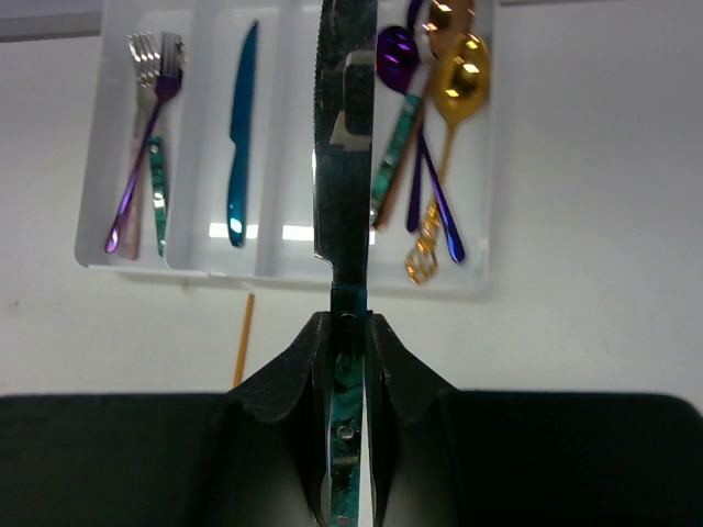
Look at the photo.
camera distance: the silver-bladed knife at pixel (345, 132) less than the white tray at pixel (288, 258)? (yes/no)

Yes

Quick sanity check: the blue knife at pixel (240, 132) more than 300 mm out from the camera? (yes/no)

Yes

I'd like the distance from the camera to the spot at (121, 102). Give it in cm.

Approx. 42 cm

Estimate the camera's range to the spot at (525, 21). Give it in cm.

Approx. 37 cm

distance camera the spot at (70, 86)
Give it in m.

Approx. 0.45 m

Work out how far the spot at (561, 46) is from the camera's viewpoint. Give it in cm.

Approx. 36 cm

